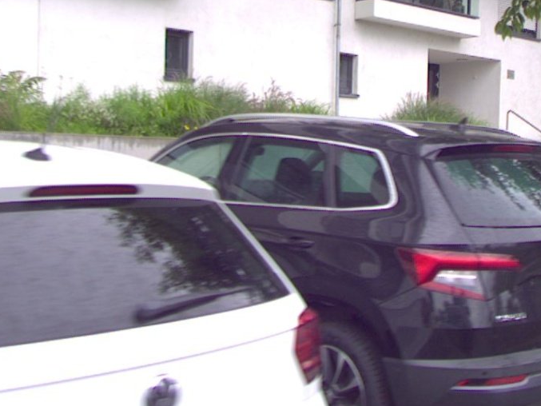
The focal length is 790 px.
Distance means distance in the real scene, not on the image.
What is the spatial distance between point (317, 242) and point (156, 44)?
10130 mm

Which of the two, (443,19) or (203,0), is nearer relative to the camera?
(203,0)

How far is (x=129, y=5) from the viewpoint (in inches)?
512

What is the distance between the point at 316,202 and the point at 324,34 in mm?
12138

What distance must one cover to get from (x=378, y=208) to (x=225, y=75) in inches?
430

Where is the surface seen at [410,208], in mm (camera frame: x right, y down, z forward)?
(626, 24, 3520)

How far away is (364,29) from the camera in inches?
641

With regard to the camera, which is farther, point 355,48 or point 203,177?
point 355,48

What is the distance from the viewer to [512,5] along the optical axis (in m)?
8.39

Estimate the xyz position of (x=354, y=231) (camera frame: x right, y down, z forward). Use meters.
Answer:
(0.39, 0.12, 3.65)

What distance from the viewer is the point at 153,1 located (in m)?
13.2

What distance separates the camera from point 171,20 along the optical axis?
44.2 feet

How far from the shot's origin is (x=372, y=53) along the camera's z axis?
54.0 ft

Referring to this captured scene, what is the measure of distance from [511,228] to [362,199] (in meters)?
0.69

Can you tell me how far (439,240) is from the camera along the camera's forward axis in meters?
3.38

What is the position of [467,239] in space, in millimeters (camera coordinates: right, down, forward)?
(828, 146, 3301)

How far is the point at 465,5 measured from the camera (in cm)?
1772

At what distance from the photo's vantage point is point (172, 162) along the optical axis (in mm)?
2805

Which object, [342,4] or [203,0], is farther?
[342,4]

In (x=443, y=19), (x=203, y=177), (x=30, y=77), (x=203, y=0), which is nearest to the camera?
(x=203, y=177)

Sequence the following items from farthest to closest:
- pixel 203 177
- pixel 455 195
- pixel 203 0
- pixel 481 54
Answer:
pixel 481 54, pixel 203 0, pixel 455 195, pixel 203 177

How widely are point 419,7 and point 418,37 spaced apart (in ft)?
3.07

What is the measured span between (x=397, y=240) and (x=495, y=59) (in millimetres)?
16993
